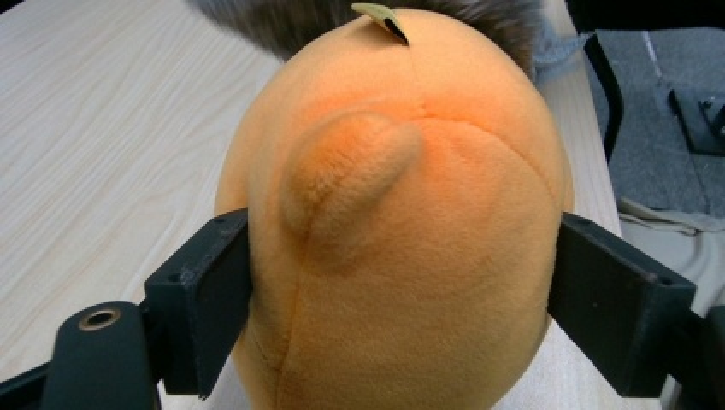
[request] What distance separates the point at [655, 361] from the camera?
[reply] approx. 0.065 meters
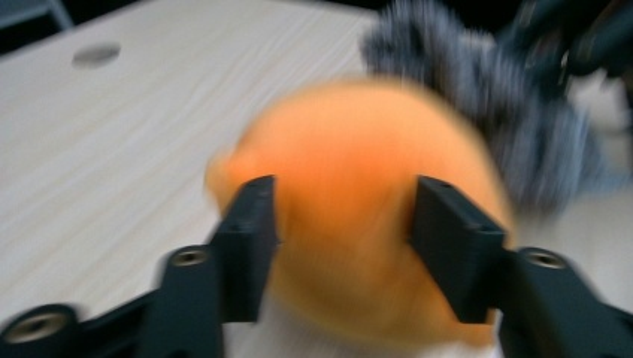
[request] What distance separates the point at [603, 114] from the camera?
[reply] approx. 0.289 meters
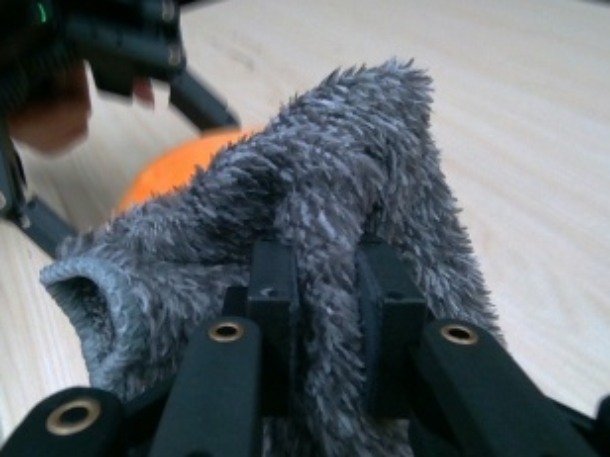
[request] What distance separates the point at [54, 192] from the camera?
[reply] approx. 0.289 meters
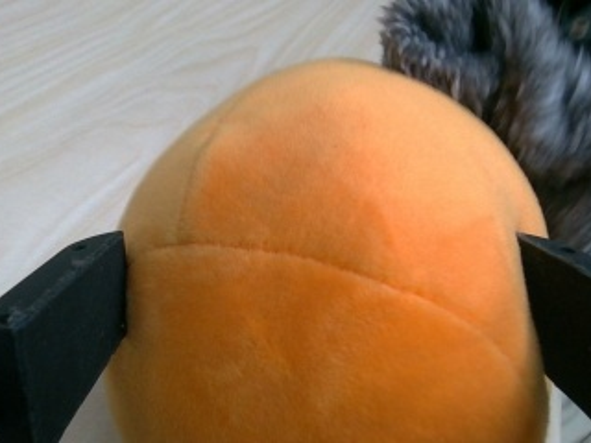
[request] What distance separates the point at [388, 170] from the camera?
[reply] approx. 0.076 meters
